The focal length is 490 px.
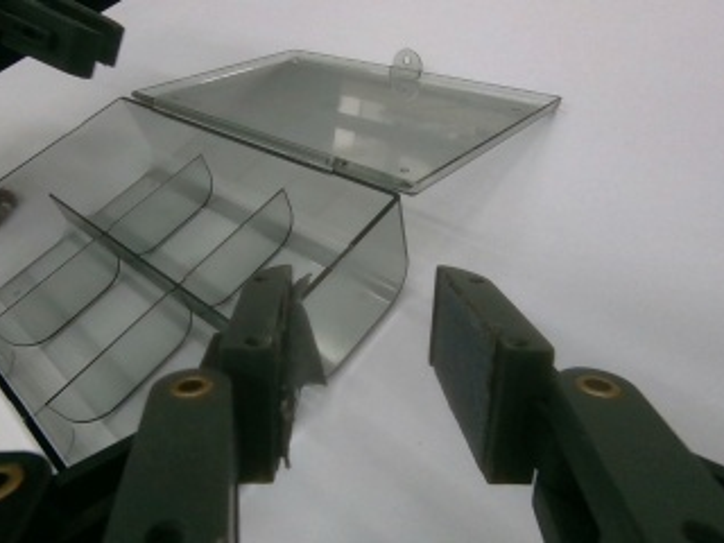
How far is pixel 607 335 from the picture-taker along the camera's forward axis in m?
0.167

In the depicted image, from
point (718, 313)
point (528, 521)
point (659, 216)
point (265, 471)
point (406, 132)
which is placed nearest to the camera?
point (265, 471)

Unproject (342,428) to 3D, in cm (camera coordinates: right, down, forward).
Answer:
(-0.7, 5.2, 16.2)

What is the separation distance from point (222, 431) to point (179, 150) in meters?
0.213

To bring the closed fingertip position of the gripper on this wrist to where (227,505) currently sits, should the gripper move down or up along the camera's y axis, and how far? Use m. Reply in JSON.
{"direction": "down", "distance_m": 0.018}

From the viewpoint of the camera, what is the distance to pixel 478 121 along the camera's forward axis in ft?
0.799

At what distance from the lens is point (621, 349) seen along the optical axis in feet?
0.539

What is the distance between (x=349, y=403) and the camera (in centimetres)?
16.7

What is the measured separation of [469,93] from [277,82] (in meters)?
0.121

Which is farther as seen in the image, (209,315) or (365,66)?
(365,66)

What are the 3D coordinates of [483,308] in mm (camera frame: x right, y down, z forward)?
(20, 6, 83)

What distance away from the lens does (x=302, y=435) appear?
163mm

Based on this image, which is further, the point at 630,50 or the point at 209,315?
the point at 630,50

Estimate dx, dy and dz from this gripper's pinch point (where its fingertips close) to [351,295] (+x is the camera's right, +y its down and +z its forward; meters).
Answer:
(-0.002, 0.001, 0.048)

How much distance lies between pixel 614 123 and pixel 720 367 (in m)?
0.121

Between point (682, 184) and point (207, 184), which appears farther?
point (207, 184)

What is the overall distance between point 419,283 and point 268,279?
0.105 metres

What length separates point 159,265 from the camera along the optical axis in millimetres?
222

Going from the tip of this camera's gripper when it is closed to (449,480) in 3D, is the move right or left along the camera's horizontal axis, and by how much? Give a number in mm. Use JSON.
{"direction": "right", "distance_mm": 27}

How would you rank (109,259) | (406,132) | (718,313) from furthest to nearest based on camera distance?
(406,132) > (109,259) > (718,313)

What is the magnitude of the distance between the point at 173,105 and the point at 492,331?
20.5 cm

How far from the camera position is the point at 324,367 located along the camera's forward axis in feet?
0.546

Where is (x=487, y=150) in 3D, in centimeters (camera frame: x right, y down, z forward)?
(5.3, -5.2, 21.6)

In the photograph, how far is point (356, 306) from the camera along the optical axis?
0.166 meters

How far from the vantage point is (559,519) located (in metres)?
0.068

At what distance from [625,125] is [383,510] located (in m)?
0.193

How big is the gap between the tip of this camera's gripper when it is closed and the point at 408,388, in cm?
6.6
